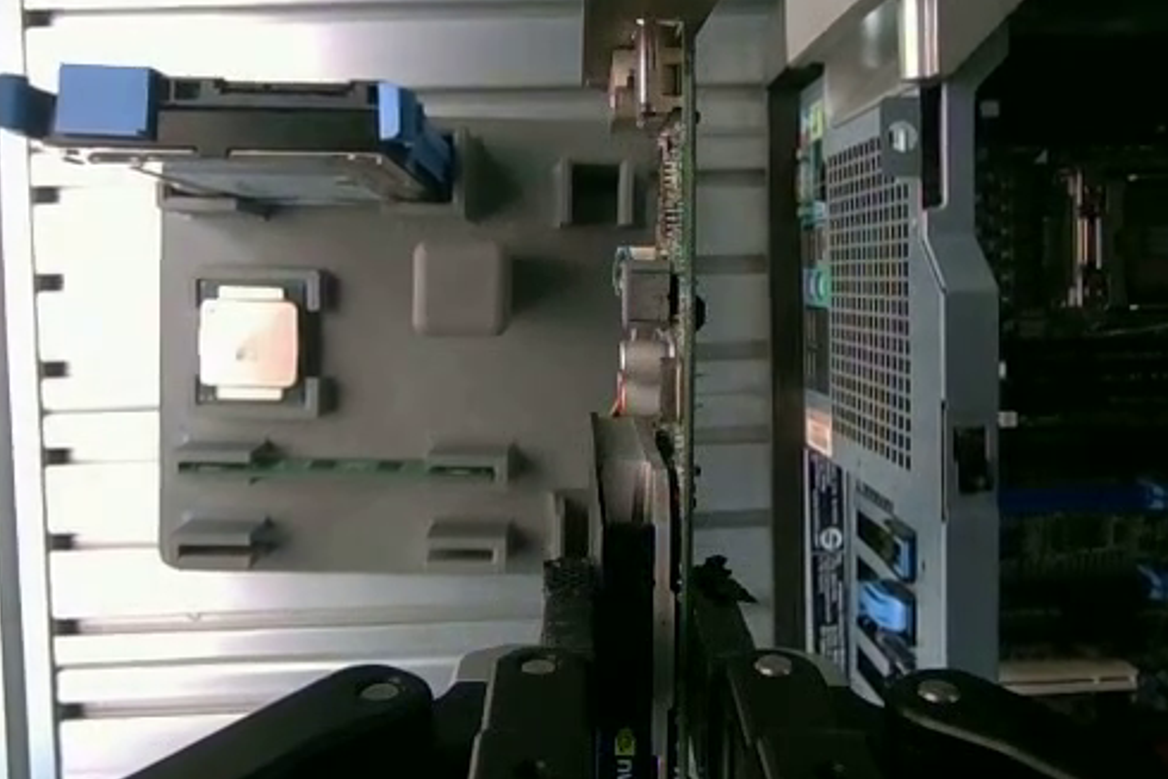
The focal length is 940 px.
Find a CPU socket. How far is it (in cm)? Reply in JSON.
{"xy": [1162, 227], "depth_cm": 42.0}
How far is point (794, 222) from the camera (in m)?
0.42
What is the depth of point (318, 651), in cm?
43.5
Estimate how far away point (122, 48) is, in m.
0.43
